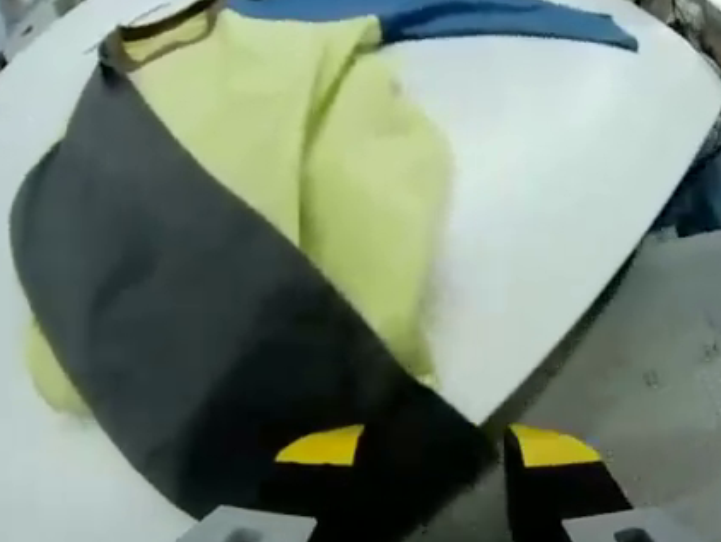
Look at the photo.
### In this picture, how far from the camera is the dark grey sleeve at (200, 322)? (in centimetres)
approximately 11.9 centimetres

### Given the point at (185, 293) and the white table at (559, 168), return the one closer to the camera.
the point at (185, 293)

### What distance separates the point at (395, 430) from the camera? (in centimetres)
approximately 11.4 centimetres

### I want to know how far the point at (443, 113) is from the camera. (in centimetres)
approximately 19.6 centimetres

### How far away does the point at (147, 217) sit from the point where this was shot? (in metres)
approximately 0.155 metres

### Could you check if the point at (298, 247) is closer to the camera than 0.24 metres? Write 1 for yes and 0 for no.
1

